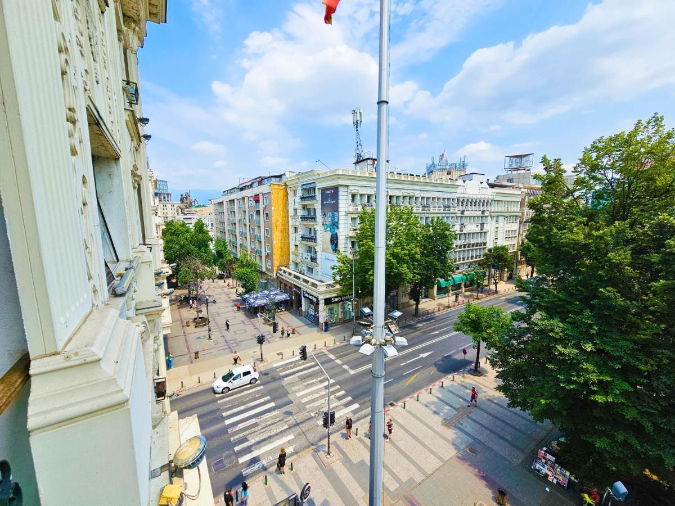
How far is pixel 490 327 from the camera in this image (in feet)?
65.6

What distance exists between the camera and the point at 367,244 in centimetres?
2655

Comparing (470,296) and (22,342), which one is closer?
(22,342)

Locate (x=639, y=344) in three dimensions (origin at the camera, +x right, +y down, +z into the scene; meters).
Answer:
(10.28, 3.11, 9.91)

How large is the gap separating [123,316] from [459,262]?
44.8 metres

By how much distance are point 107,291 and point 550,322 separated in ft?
44.1

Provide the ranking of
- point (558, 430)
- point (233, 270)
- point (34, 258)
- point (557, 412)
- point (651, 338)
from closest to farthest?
point (34, 258), point (651, 338), point (557, 412), point (558, 430), point (233, 270)

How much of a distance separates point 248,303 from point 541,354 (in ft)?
95.5

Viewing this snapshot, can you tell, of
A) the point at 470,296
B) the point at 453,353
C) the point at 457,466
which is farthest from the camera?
the point at 470,296

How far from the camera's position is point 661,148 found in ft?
35.7

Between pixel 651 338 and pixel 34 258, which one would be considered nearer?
pixel 34 258

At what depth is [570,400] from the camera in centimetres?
1120

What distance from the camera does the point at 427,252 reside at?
31.6m

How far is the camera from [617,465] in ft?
33.6

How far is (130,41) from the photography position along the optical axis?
11.3 meters

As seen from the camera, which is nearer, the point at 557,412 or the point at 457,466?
the point at 557,412

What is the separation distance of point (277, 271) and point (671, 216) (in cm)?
3727

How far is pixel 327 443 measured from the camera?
1532 centimetres

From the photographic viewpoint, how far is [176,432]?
8.84 m

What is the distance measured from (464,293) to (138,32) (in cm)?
4678

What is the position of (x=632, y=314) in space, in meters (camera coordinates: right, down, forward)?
(10.12, 2.09, 9.99)

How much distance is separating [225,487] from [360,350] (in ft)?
38.7

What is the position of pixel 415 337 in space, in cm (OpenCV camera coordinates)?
(769, 836, 2877)
